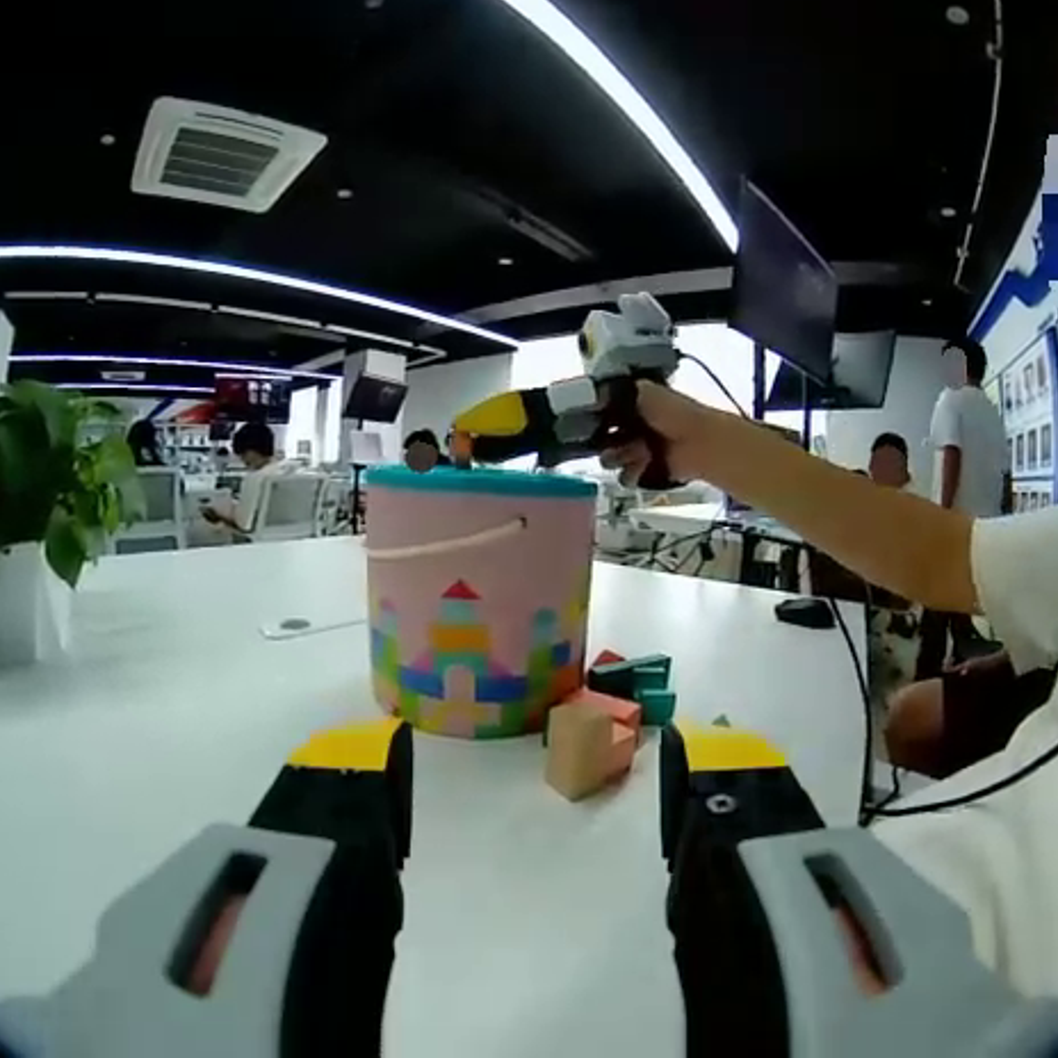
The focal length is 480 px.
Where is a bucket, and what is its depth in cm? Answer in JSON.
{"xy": [479, 555], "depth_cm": 32.6}
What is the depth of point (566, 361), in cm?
549.9
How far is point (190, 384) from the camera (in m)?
5.468
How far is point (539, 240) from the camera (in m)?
3.541
